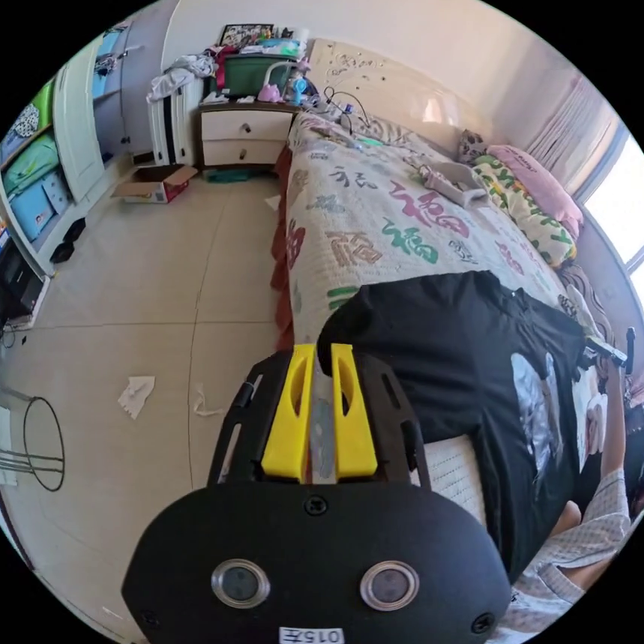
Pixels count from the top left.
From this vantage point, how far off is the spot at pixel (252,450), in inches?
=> It's 2.4 inches away.
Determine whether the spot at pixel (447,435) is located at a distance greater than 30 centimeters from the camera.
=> No.
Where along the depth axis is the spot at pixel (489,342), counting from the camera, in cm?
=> Estimated at 25.0 centimeters.
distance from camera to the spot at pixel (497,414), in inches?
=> Maybe 7.8 inches.
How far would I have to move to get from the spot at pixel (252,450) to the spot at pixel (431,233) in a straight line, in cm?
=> Somewhere around 46.9 centimeters.
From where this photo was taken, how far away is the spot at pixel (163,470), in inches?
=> The camera is 16.3 inches from the spot at pixel (163,470).
